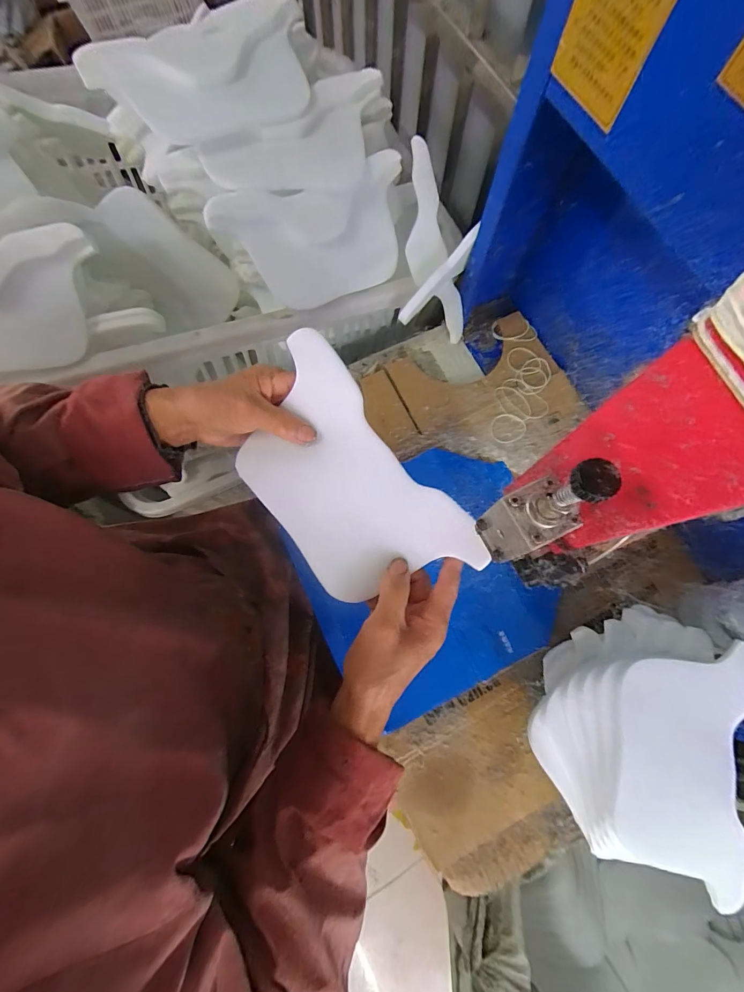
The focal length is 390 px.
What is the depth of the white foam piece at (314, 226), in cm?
50.3
